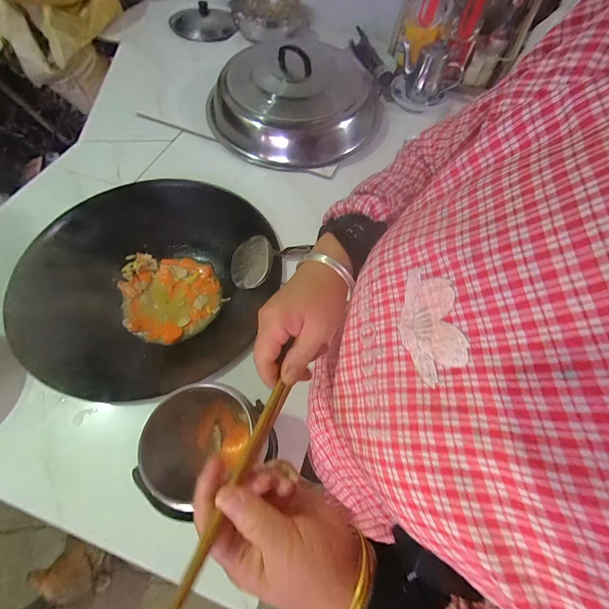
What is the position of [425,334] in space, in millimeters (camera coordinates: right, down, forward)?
(82, 20, 198)

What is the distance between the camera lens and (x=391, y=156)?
86.0cm

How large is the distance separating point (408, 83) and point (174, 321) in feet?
3.33

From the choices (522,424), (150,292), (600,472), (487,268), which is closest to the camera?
(600,472)

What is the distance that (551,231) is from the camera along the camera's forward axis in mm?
147

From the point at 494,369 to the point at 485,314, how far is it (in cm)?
3.1

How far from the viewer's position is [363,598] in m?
0.19

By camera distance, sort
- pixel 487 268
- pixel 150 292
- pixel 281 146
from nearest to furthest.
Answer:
pixel 487 268 → pixel 150 292 → pixel 281 146

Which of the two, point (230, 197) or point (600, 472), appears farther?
point (230, 197)

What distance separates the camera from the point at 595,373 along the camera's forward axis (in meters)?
0.13

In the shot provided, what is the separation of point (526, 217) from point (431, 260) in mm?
56

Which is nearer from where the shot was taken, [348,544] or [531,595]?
[531,595]

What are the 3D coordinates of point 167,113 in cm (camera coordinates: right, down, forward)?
(-54.2, -75.6, 116.4)

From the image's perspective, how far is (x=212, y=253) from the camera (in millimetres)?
773

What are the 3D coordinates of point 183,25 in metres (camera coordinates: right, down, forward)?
(-0.475, -1.095, 1.152)

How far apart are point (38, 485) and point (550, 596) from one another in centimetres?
58.8

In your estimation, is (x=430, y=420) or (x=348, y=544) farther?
(x=348, y=544)

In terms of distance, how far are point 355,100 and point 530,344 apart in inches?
33.67

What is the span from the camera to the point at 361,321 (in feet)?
0.81

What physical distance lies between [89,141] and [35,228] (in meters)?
0.28

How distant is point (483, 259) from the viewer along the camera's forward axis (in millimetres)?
170

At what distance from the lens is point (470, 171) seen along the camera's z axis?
0.698 feet

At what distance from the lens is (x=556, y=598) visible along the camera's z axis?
13.2cm
